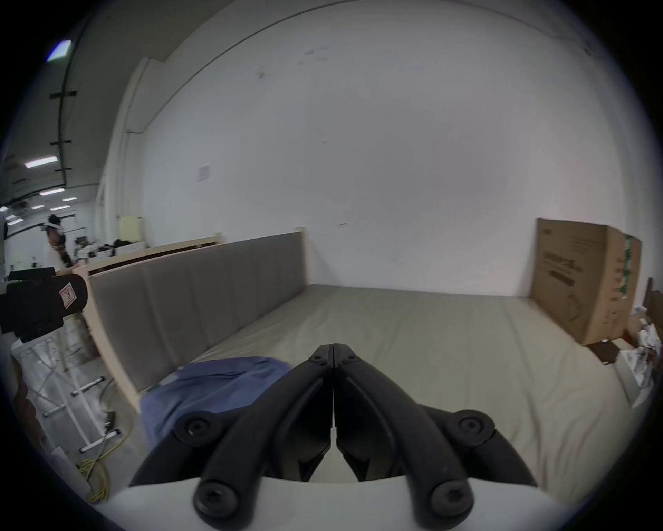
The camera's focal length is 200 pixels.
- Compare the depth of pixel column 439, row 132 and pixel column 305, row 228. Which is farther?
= pixel column 305, row 228
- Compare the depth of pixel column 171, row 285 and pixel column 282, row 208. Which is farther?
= pixel column 282, row 208
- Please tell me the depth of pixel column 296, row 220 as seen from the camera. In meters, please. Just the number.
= 1.30
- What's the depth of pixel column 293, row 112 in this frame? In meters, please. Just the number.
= 1.11
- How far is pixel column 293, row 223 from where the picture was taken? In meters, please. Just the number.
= 1.31
